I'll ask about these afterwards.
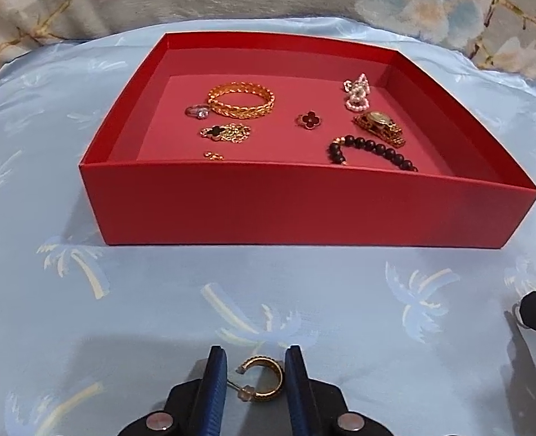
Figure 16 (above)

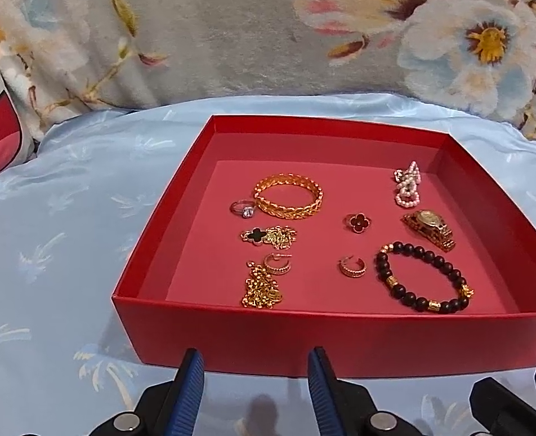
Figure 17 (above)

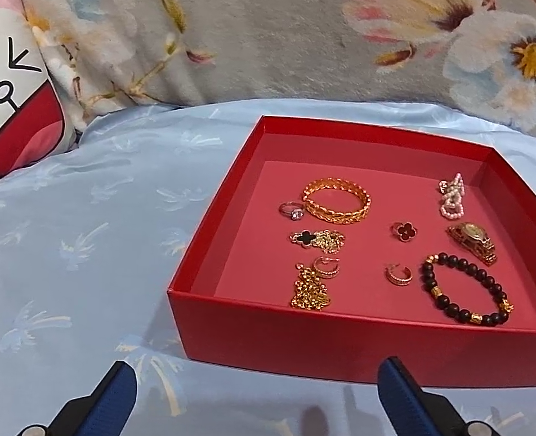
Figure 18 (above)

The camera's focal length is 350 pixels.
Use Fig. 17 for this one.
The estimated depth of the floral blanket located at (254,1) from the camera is 14.5 inches.
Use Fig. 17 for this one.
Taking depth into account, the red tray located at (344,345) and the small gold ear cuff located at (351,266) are 3.6 inches apart.
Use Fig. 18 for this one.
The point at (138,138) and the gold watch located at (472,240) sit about 13.6 inches from each other.
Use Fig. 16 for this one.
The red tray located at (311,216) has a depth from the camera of 6.2 inches.
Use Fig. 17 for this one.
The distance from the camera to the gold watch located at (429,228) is 9.4 inches.
